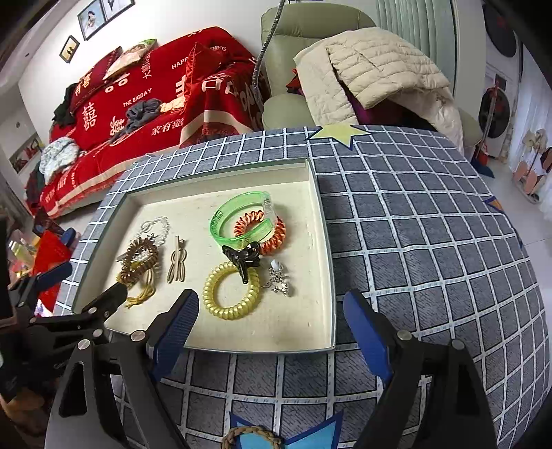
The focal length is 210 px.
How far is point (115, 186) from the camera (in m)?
0.38
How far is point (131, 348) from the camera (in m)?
0.06
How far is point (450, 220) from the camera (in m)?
0.19
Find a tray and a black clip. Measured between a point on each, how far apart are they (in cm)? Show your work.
Tray: at (299, 323), depth ≈ 16.3 cm
Black clip: at (246, 258), depth ≈ 18.1 cm
Difference across the image ≈ 6.9 cm
Depth difference = 18.1 - 16.3 = 1.8 cm
Total distance = sqrt(difference across the image^2 + depth difference^2) = sqrt(6.9^2 + 1.8^2) = 7.1 cm
